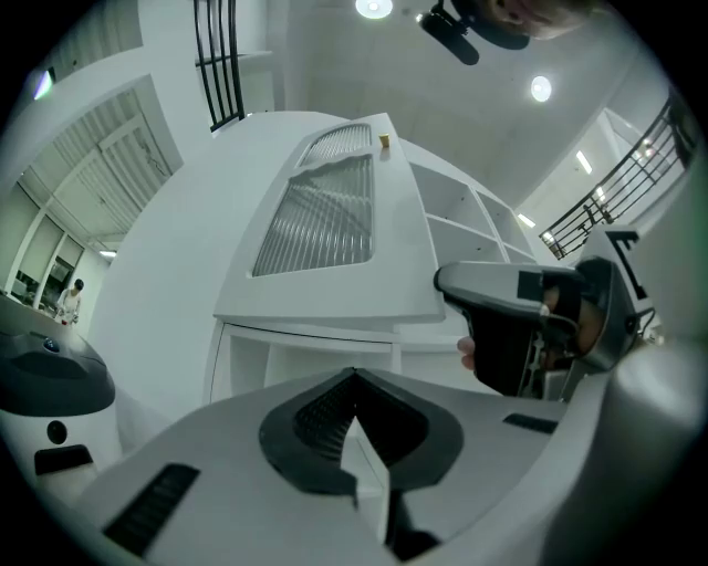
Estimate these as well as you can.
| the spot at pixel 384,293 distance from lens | 14.7 cm |
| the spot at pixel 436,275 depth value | 12.6 cm |
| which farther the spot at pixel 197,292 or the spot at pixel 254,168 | the spot at pixel 254,168 |
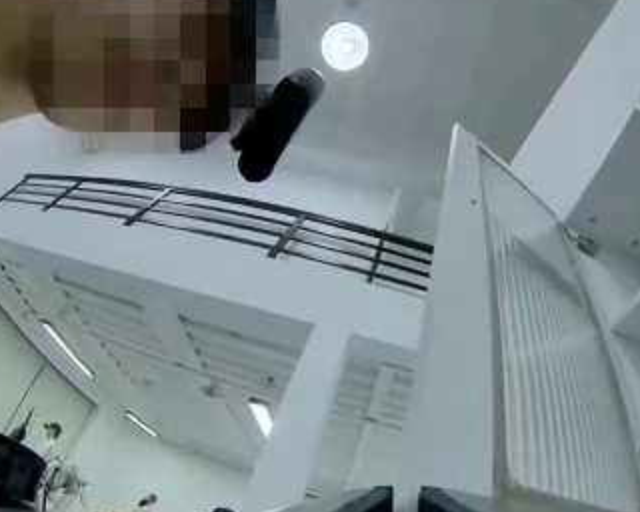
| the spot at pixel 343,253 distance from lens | 261.7 cm |
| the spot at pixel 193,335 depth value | 271.5 cm |
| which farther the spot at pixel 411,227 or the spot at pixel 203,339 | the spot at pixel 411,227 |
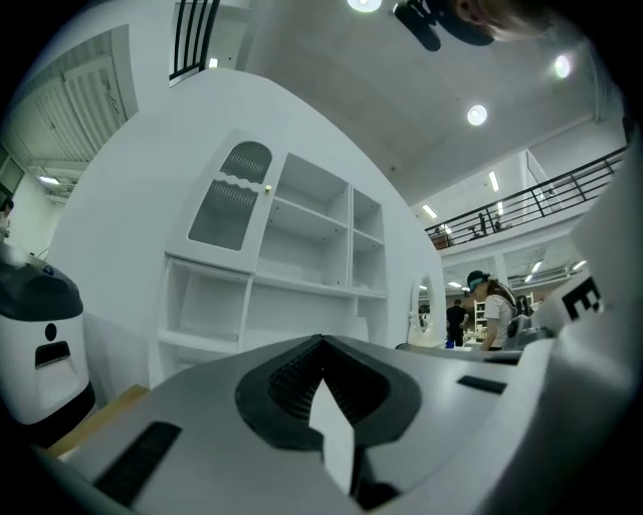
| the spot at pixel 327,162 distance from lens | 115.4 cm |
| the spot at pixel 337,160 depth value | 124.5 cm |
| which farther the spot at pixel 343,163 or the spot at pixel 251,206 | the spot at pixel 343,163 |
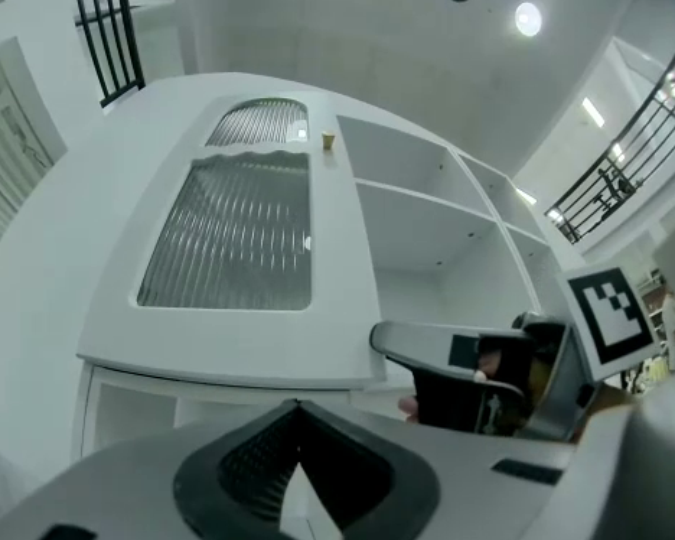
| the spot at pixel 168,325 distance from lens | 15.0 cm |
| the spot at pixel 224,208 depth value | 23.1 cm |
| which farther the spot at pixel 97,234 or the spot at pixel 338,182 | the spot at pixel 97,234 |
